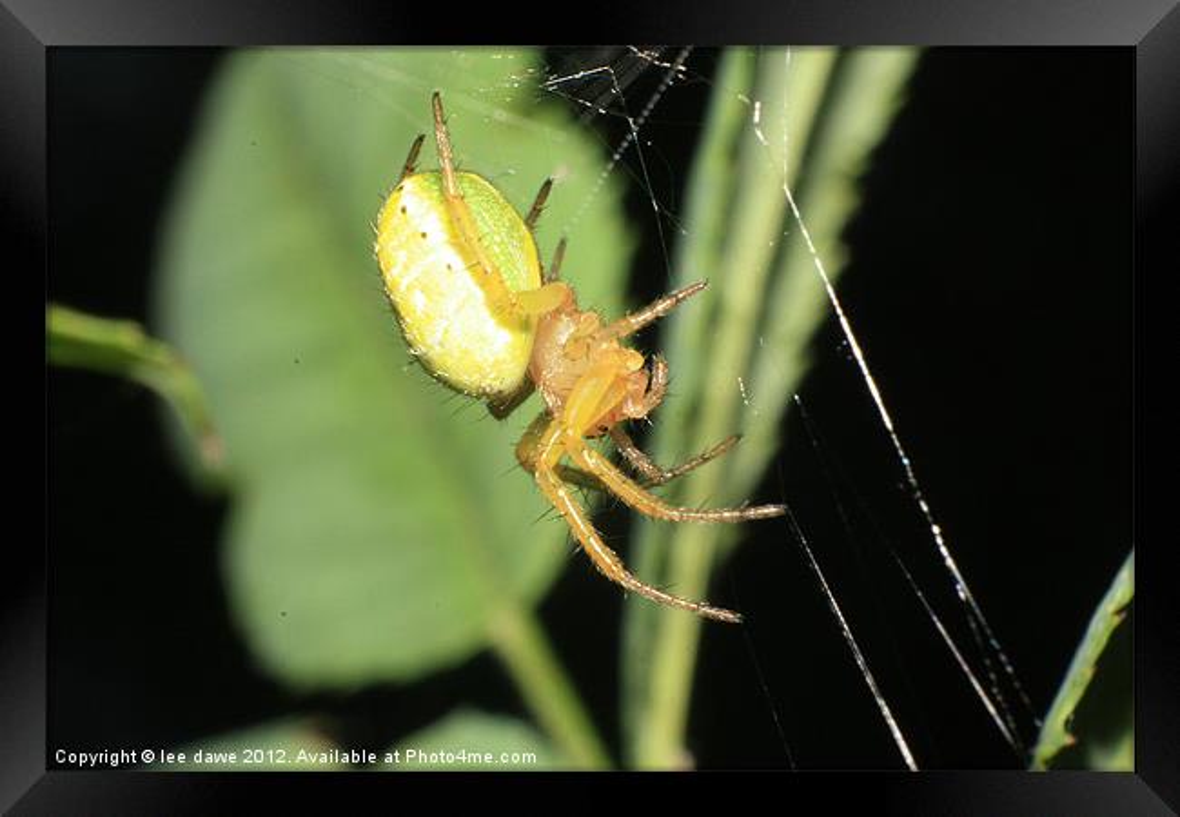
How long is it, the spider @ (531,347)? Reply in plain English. Probably 1.4 cm.
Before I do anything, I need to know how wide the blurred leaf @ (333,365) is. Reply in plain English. That'd be about 1.1 cm.
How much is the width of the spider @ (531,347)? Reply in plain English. 0.6 cm or so.
